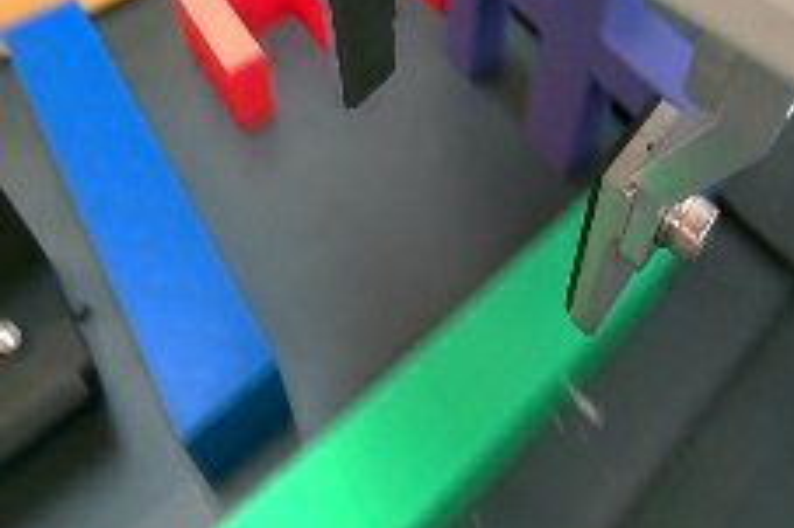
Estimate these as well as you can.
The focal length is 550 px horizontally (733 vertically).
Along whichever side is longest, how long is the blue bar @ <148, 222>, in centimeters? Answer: around 19.8 cm
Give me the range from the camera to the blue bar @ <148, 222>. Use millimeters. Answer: 218 mm or so.
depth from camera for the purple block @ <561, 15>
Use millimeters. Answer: Its depth is about 247 mm.
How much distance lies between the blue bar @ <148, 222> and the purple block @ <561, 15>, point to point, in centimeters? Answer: approx 18.9 cm
